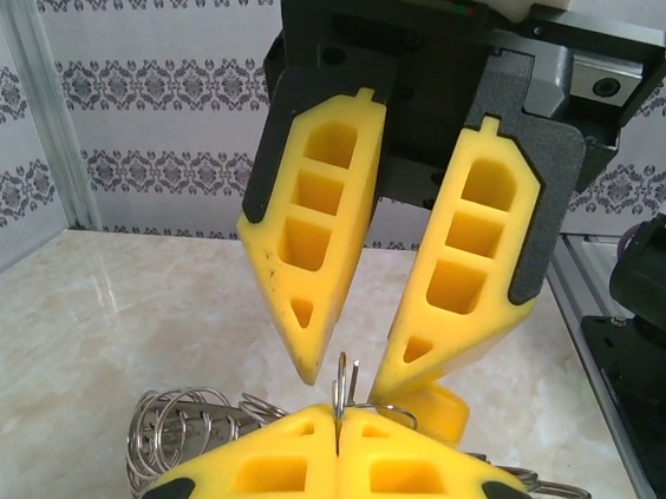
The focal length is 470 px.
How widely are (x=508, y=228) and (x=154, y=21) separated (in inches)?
27.06

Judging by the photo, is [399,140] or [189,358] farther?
[189,358]

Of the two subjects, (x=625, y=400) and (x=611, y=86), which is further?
(x=625, y=400)

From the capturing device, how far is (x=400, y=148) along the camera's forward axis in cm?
14.5

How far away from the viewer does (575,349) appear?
0.450 meters

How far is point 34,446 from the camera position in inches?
14.36

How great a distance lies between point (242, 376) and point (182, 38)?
0.481 meters

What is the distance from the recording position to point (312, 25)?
0.116 meters

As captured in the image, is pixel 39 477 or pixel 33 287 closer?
pixel 39 477

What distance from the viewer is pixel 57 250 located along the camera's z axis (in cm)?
67.3

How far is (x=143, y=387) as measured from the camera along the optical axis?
42.1 cm

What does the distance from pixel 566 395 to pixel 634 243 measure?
0.142 m

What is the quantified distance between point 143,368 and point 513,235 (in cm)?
42.7

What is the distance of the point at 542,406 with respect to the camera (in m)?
0.387

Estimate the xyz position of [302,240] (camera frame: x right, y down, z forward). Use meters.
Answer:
(-0.007, -0.002, 0.109)

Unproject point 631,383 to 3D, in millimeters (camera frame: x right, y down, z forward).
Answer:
(249, 113, 381)

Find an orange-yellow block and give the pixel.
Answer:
(445, 411)

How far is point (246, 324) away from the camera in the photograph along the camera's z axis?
501 mm
